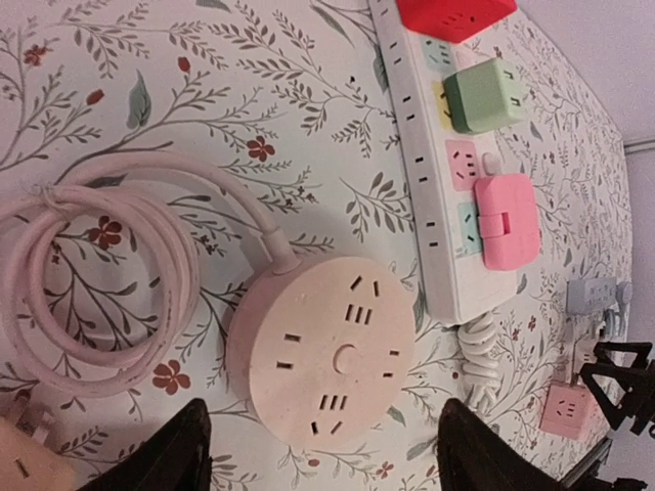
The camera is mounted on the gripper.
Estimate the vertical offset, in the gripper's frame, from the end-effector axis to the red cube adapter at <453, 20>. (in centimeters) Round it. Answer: Up by 14 cm
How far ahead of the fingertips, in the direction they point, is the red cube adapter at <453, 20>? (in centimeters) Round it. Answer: 17 cm
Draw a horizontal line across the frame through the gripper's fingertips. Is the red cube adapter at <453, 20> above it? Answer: Yes
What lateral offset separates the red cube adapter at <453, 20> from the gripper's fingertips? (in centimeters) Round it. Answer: Right by 8 cm
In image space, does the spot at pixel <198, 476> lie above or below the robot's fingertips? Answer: Below
